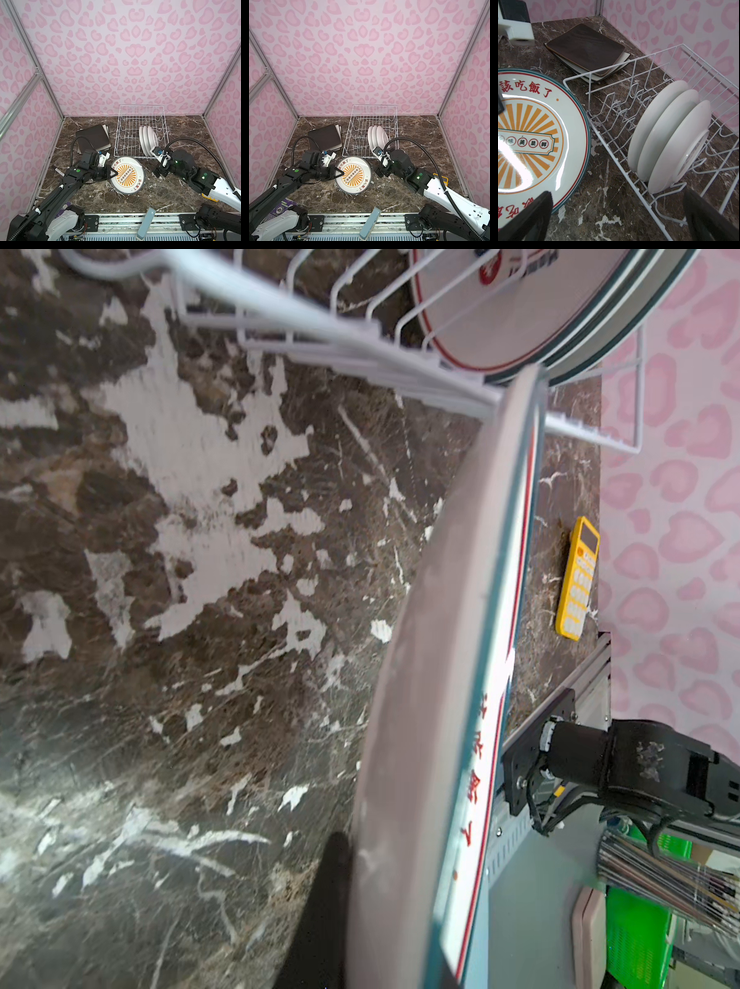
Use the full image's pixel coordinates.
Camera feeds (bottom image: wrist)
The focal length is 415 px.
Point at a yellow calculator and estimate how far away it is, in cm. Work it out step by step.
Pixel: (578, 580)
Opposite edges: (566, 637), (588, 520)
Span in the image = √((588 − 566)² + (637 − 520)²) = 119 px
Real span ≈ 14.4 cm
Distance = focal length × real span / span in the image = 415 × 14.4 / 119 = 50.2 cm
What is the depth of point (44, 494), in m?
0.14
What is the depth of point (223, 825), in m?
0.20
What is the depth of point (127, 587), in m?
0.17
